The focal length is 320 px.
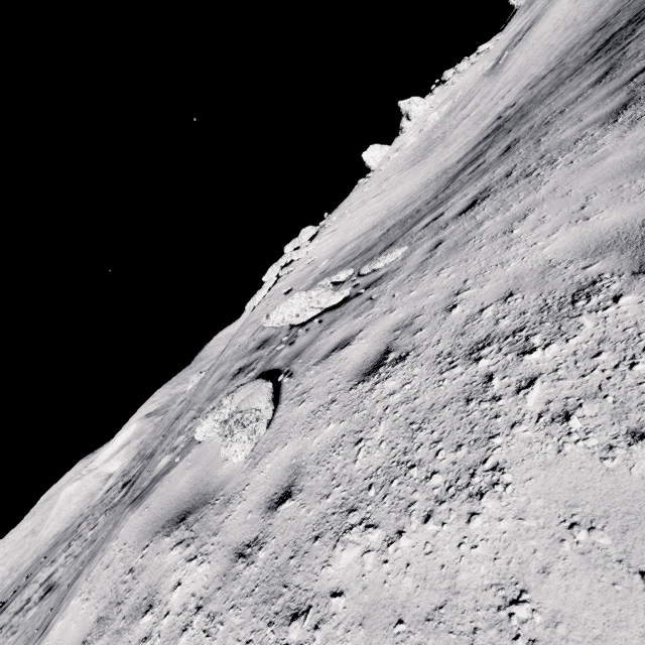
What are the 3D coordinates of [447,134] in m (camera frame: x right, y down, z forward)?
(9.34, -14.00, 24.02)

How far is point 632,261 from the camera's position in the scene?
201cm

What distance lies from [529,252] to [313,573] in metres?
2.99

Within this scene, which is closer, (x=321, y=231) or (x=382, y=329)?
(x=382, y=329)

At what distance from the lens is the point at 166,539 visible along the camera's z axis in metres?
2.93

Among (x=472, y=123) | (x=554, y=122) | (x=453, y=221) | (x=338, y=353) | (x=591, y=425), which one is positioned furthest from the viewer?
(x=472, y=123)

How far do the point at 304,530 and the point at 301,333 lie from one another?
4275 mm

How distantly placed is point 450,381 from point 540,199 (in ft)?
9.57

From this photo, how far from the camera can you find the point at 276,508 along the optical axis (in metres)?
2.29

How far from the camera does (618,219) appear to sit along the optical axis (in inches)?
96.8

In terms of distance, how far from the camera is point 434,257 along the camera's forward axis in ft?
14.9

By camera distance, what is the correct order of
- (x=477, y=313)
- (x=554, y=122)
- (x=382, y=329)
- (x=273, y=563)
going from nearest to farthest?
(x=273, y=563) < (x=477, y=313) < (x=382, y=329) < (x=554, y=122)

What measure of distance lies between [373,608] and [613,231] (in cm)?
288

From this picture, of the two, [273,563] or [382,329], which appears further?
[382,329]

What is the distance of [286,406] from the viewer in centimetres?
359

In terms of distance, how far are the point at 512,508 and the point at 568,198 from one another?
3.29 m

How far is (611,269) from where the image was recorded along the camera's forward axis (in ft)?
6.81

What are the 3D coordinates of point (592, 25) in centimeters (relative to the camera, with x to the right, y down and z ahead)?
(1230, -1355, 1472)

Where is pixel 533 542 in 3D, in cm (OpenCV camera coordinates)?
(78, 82, 120)

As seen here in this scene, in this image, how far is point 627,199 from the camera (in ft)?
8.52

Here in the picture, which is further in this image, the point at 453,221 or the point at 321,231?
the point at 321,231

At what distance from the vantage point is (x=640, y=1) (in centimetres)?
1089

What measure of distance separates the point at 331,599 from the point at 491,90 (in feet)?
101
